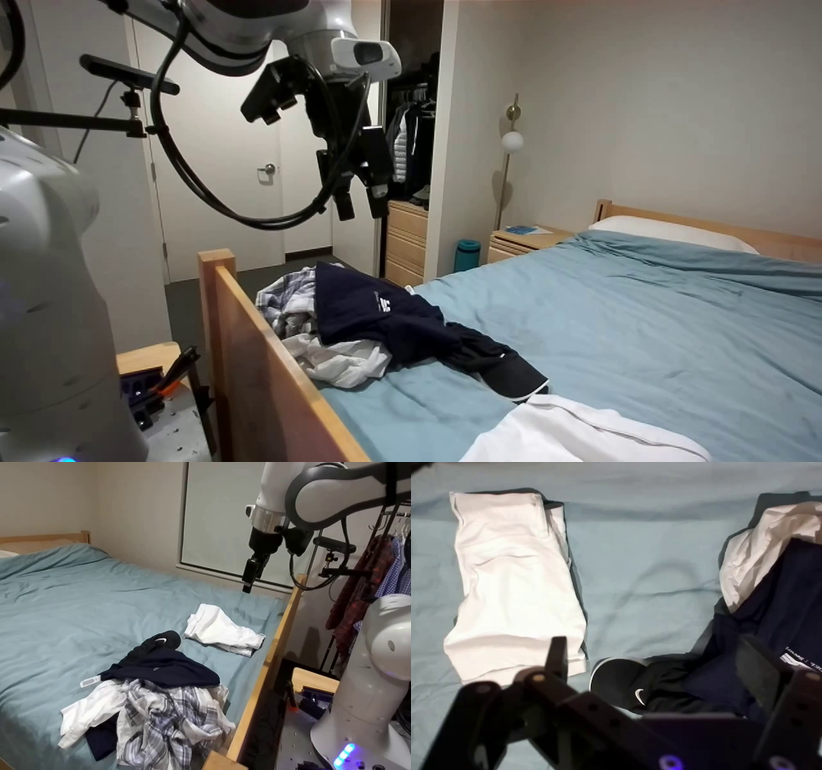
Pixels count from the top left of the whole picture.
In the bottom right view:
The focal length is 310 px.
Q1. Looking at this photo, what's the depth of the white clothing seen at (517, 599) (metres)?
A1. ~0.542 m

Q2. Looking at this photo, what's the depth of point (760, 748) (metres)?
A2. ~0.077 m

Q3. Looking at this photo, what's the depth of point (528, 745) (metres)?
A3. ~0.749 m

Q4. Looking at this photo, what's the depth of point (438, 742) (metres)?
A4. ~0.080 m

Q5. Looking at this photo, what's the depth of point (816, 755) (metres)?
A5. ~0.075 m

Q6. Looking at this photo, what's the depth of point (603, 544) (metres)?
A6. ~0.494 m

